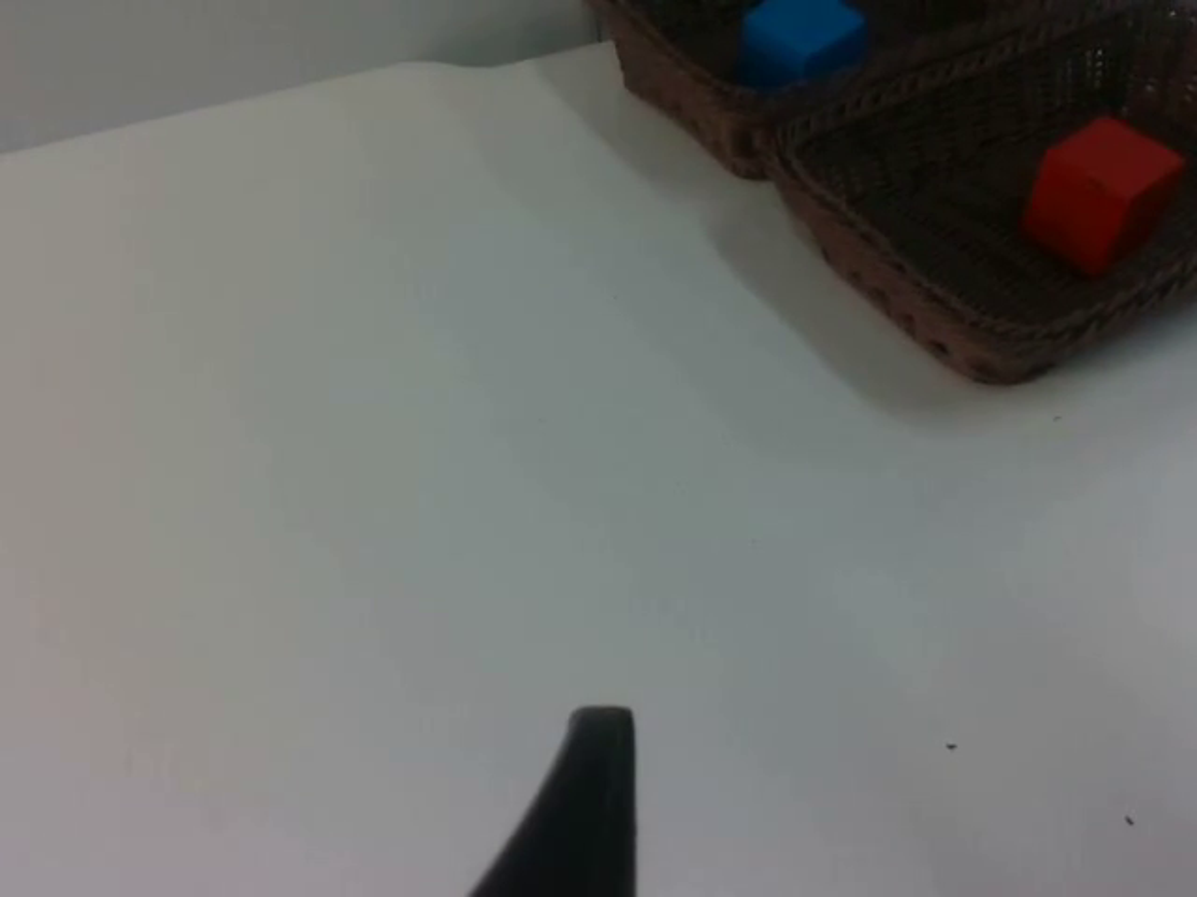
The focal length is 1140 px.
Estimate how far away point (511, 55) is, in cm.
77.5
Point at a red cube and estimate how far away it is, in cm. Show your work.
Pixel: (1100, 185)
Endpoints: (1042, 160), (1152, 225)
Apparent span = sqrt((1152 - 1042)**2 + (225 - 160)**2) = 128 px
Actual span ~ 6.3 cm
Depth = focal length * actual span / apparent span = 1140 * 6.3 / 128 = 56.1 cm
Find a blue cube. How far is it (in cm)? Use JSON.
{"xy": [805, 38], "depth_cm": 63.1}
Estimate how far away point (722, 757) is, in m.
0.427
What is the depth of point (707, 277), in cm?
60.7
